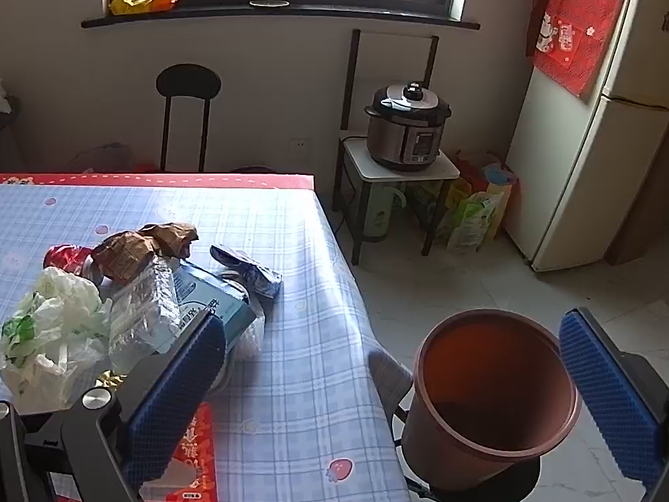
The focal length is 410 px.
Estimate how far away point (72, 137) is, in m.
1.31
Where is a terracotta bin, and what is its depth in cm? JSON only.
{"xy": [497, 403], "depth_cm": 66.6}
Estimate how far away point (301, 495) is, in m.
0.34
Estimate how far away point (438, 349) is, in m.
0.61
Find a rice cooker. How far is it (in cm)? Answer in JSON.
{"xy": [407, 115], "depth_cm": 137.5}
